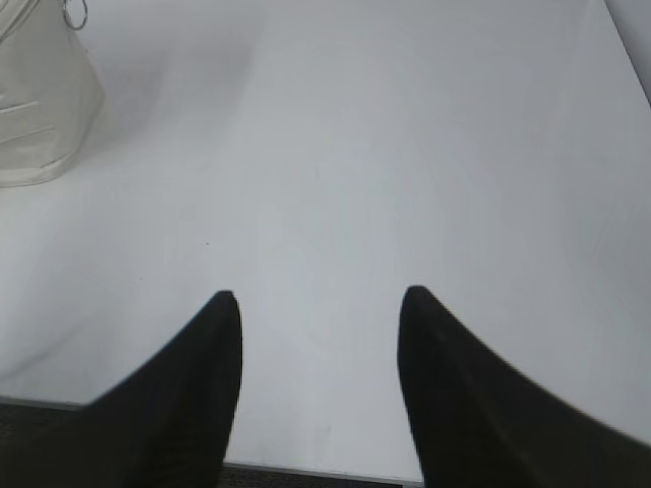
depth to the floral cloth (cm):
can't see any floral cloth
the point at <525, 245> depth estimate (cm):
38.1
